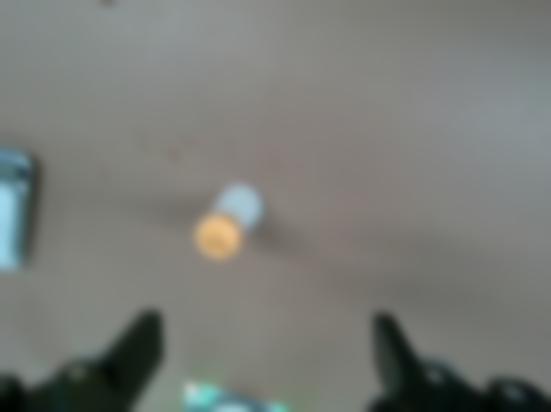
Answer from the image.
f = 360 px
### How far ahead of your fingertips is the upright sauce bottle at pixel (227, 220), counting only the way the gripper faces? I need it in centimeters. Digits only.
27.3

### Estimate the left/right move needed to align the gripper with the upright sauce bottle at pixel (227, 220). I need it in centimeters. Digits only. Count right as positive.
-6.8

